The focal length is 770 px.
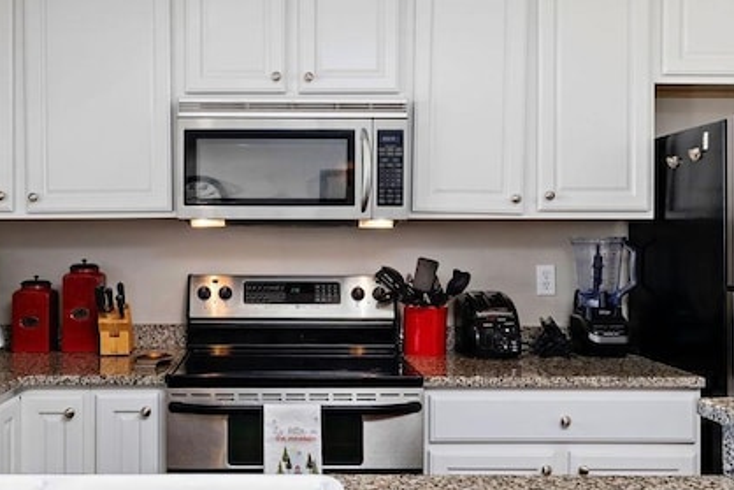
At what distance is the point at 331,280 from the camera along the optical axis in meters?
3.01

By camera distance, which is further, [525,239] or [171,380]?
[525,239]

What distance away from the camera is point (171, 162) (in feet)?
8.78

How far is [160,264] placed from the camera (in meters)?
3.00

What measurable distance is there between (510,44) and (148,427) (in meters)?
1.82

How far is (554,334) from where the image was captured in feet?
9.58

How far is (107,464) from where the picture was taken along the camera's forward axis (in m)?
2.37

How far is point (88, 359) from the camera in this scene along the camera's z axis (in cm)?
264

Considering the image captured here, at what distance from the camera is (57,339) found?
2.87m

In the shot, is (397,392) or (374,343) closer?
(397,392)

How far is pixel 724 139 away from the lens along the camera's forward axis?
252 cm

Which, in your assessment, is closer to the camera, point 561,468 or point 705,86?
point 561,468

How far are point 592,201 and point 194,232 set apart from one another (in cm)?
151

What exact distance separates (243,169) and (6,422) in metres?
1.13

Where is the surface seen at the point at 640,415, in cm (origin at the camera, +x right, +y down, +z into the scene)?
(87, 55, 255)

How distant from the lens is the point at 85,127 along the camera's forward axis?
2651 mm

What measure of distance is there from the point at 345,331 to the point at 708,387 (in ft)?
4.11

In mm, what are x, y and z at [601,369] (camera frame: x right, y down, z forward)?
(784, 421, 2669)

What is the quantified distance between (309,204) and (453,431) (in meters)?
0.90

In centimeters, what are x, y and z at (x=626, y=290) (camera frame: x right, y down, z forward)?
(97, 17, 299)

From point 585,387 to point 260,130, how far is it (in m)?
1.37
